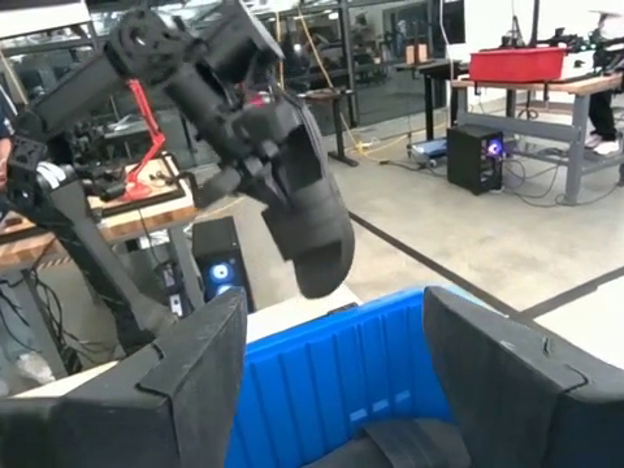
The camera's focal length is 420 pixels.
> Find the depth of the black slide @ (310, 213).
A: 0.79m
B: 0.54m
B
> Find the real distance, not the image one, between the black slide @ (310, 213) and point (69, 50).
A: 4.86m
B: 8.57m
A
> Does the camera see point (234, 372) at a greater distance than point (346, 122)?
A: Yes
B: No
B
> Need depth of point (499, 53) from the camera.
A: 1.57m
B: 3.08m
B
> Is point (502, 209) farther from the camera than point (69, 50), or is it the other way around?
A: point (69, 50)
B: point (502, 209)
A
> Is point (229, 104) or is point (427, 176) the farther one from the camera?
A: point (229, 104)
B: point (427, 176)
B
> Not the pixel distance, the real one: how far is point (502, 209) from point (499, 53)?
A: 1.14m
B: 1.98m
A
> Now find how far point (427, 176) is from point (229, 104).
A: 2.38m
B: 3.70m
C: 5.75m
B
